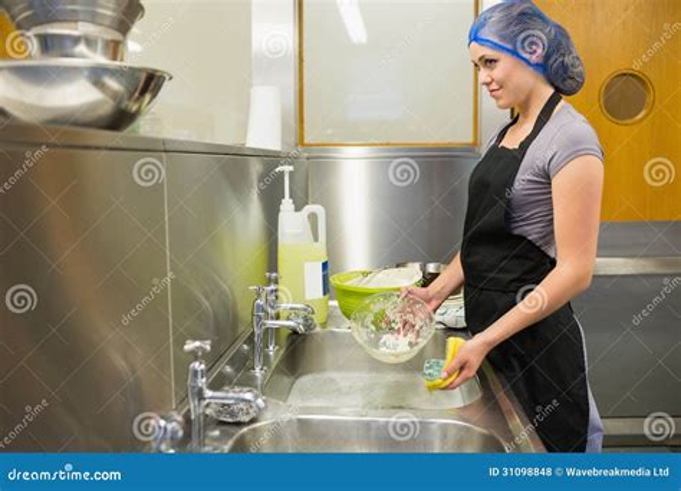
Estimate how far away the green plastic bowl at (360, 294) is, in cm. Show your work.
Edge pixels: (344, 316), (420, 279)
Real size ≈ 23.5 cm
Size in the image = √((420 - 344)² + (316 - 279)²) = 85 px
Focal length ≈ 620 px
Distance from the camera = focal length · real size / size in the image = 620 · 23.5 / 85 = 171.4 cm
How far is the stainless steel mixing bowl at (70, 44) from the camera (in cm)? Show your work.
Edge pixels: (29, 43), (125, 48)
Real size ≈ 11.2 cm
Size in the image = √((125 - 29)² + (48 - 43)²) = 96 px
Distance from the camera = focal length · real size / size in the image = 620 · 11.2 / 96 = 72.3 cm
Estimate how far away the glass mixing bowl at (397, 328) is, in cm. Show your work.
Edge pixels: (350, 327), (435, 327)
Real size ≈ 20.5 cm
Size in the image = 435 - 350 = 85 px
Distance from the camera = focal length · real size / size in the image = 620 · 20.5 / 85 = 149.5 cm
